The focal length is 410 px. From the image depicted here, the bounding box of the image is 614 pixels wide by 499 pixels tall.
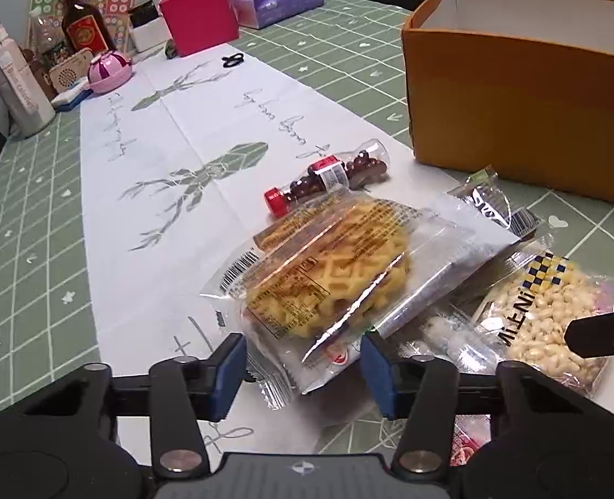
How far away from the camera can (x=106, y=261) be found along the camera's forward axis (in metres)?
0.33

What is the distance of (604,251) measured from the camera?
8.68 inches

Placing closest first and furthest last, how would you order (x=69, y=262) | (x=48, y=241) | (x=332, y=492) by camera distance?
(x=332, y=492) → (x=69, y=262) → (x=48, y=241)

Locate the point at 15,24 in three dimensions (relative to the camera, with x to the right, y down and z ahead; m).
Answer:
(-0.670, -0.516, 0.652)

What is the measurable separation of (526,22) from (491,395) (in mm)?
426

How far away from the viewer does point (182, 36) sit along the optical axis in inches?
24.93

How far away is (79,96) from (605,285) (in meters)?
0.83

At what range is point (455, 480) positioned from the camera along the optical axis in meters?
0.06

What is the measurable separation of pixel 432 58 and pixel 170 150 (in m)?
0.30

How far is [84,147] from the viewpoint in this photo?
51.1 centimetres

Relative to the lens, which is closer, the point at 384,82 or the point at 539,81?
the point at 539,81

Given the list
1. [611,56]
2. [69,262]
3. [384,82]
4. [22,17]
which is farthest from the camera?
[22,17]

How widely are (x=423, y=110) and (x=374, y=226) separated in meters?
0.13

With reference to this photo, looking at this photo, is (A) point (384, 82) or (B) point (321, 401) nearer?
(B) point (321, 401)

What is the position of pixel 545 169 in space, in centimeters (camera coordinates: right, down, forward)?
(17.4, -5.8, 25.8)

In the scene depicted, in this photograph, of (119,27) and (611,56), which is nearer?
(611,56)

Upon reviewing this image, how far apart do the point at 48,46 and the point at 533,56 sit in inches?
37.40

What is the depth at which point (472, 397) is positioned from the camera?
0.09m

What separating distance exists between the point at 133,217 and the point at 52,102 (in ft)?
1.76

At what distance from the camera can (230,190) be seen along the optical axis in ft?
1.15

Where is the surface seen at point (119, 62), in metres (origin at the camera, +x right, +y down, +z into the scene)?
(-0.342, -0.340, 0.634)

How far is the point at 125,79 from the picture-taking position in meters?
0.65

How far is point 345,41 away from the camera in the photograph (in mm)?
534
